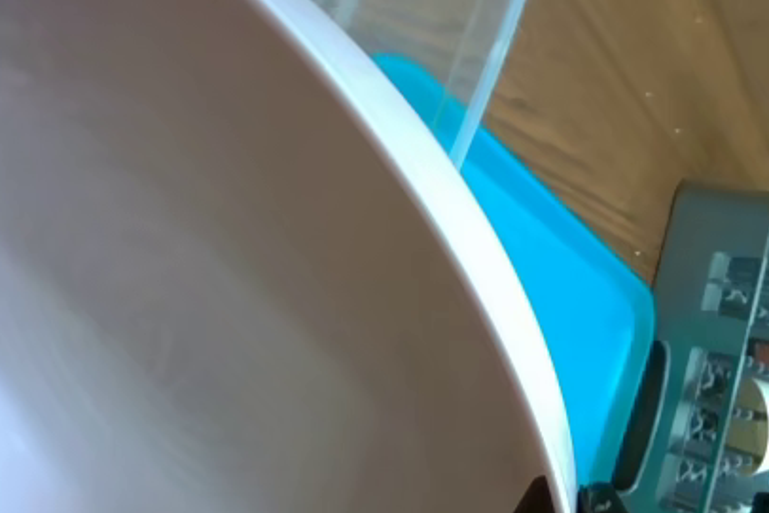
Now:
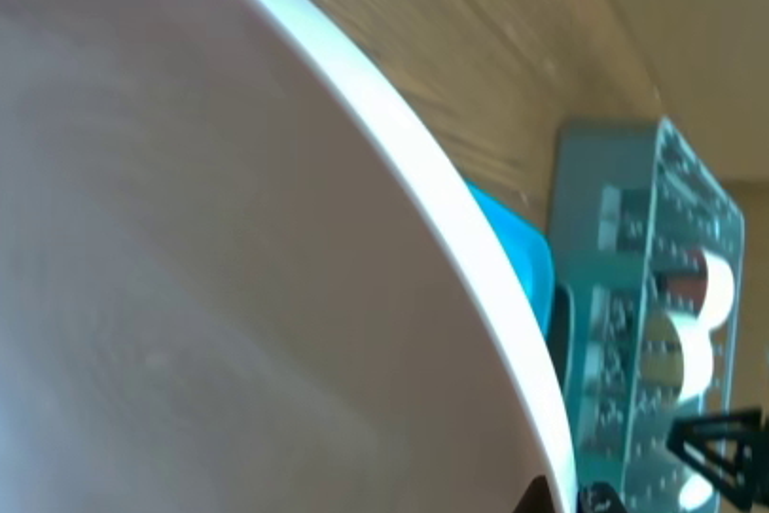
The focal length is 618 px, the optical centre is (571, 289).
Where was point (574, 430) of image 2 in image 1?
[652, 483]
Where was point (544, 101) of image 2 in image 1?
[667, 163]
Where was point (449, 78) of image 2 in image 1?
[590, 137]
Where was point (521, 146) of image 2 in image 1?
[642, 204]
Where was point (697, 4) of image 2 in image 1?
out of view
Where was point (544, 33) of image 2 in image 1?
[676, 100]
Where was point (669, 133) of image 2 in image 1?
out of view
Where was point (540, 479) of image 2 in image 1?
on the gripper
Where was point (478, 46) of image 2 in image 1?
[618, 109]
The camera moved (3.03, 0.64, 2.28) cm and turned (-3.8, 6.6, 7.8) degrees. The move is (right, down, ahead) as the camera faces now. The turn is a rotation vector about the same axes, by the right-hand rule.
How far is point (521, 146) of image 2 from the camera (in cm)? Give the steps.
Same point in image 1: (642, 204)
Lens distortion: small
With the camera's turn undone = (642, 204) rotated by (3.8, -6.6, -7.8) degrees = (556, 158)
Disparity in x = 556 − 521 = 35 px
Pixels from centre = 556 − 571 = -15 px
Depth = (focal length × move right − pixels from centre × move ahead) / disparity = (618 × 3.03 − (-15) × 2.28) / 35 = (1872.54 − (-34.2)) / 35 = 1906.74 / 35 = 54.5 cm
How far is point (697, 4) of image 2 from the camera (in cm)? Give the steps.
Same point in image 1: out of view, so can't triangulate
Depth by eye ≈ 67.9 cm
